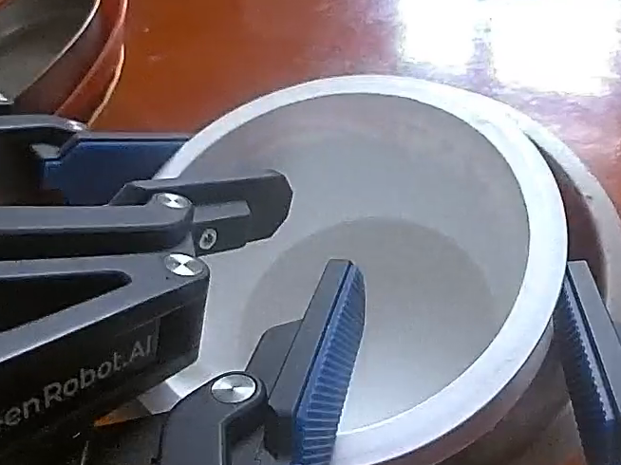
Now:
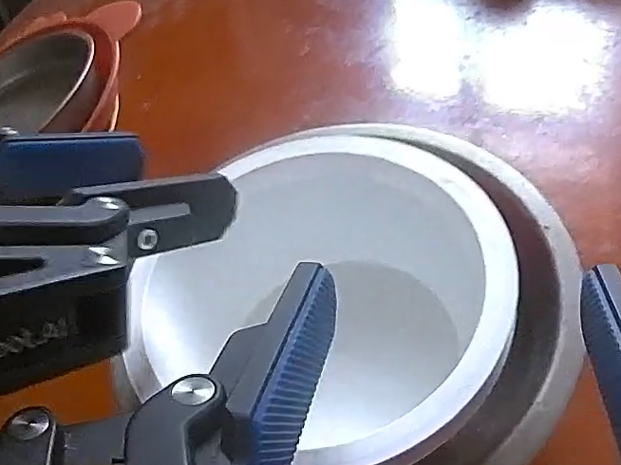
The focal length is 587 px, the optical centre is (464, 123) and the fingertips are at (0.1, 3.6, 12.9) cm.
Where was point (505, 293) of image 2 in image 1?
[550, 263]
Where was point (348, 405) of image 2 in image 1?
[369, 389]
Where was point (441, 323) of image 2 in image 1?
[474, 296]
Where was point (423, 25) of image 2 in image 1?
out of view
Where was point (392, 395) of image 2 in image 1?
[416, 376]
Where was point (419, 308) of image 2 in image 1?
[445, 283]
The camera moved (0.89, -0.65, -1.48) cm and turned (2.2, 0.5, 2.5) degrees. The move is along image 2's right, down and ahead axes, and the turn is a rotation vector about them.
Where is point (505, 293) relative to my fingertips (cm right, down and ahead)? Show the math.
In image 1: (550, 263)
Lens distortion: small
With the camera's turn undone = (550, 263) rotated by (-2.2, -0.5, -2.5) degrees = (552, 283)
Parallax in x = 552 - 505 = 47 px
Pixels from centre = 552 - 464 = 88 px
Depth = (focal length × move right - pixels from centre × move ahead) / parallax = (587 × 0.89 - 88 × (-1.48)) / 47 = (522.43 - (-130.24)) / 47 = 652.67 / 47 = 13.9 cm
Right of the camera ≈ 1.0 cm
Down from the camera ≈ 4.2 cm
Offset = (right, down, depth) - fingertips = (1.0, 4.2, 13.9) - (0.1, 3.6, 12.9) = (0.9, 0.6, 1.0) cm
Is that point where the fingertips would close? maybe
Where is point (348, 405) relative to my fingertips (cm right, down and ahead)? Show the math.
In image 1: (369, 389)
Lens distortion: too large to triangulate
Depth ≈ 15.2 cm
Right of the camera ≈ -3.3 cm
Down from the camera ≈ 8.1 cm
Offset = (right, down, depth) - fingertips = (-3.3, 8.1, 15.2) - (0.1, 3.6, 12.9) = (-3.4, 4.5, 2.3) cm
Is that point where the fingertips would close? no
